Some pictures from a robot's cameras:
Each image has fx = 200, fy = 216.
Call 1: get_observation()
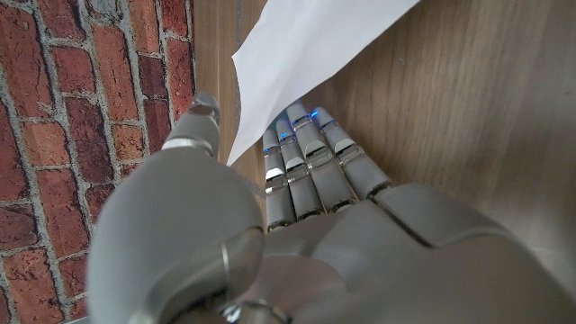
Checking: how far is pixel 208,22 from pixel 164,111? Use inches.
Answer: 9.6
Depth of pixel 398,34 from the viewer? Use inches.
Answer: 6.2
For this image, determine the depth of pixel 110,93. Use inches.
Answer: 18.7
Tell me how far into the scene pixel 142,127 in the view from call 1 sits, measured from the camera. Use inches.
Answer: 20.9
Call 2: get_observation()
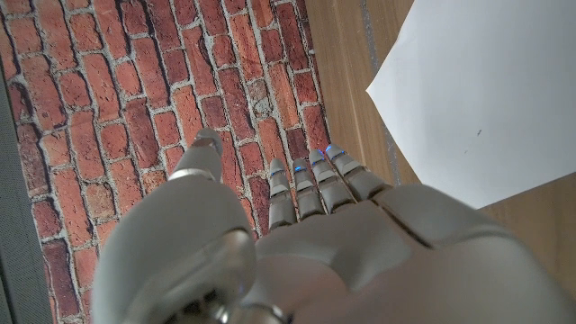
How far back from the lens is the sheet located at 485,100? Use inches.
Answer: 7.5
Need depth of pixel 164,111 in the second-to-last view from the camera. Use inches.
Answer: 21.8
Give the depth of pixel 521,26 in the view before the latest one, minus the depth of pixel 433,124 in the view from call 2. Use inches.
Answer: -5.4
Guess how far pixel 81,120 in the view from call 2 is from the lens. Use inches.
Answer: 21.5
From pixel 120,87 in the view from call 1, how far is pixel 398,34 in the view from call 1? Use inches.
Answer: 23.0
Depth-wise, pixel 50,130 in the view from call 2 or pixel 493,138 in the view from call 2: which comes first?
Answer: pixel 493,138 in the view from call 2
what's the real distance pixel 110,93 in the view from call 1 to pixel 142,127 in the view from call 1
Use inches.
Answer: 3.6
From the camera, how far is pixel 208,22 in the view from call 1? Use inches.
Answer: 18.0
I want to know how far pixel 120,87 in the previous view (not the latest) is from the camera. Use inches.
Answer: 19.0
